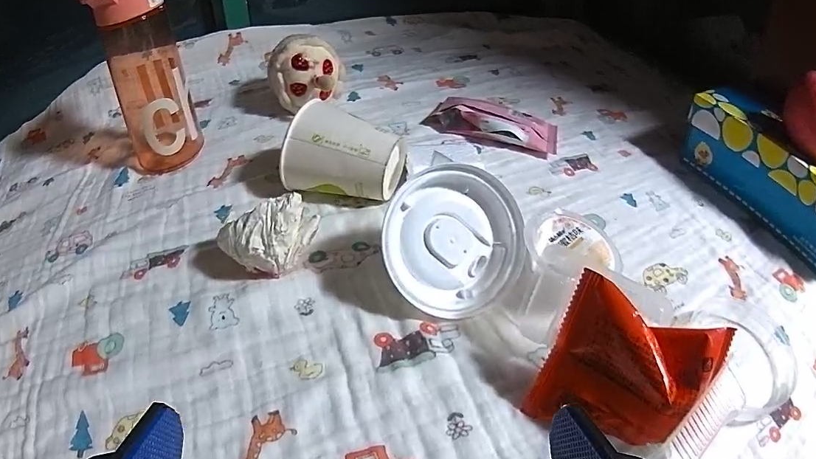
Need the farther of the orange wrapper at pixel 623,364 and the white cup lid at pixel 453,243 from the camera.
the white cup lid
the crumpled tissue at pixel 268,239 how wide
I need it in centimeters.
about 6.5cm
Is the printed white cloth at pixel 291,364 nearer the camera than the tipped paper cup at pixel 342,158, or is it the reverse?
the printed white cloth
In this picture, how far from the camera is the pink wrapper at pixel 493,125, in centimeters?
about 39.7cm
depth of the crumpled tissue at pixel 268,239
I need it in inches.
about 11.0in
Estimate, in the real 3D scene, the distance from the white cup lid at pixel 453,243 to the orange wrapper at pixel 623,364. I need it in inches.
about 5.1in
